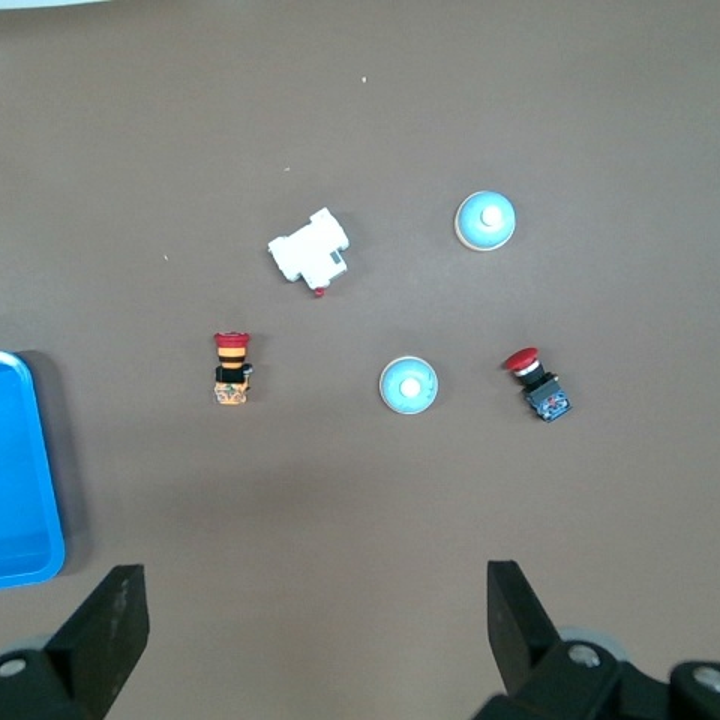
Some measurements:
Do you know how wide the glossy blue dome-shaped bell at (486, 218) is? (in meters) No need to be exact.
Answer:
roughly 0.06 meters
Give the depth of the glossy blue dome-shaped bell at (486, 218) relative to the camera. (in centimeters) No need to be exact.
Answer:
About 61 centimeters.
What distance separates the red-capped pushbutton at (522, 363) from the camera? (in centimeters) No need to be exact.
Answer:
Roughly 62 centimeters from the viewpoint.
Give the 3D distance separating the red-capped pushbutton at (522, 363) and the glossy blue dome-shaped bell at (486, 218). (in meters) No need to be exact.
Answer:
I'd say 0.16 meters.
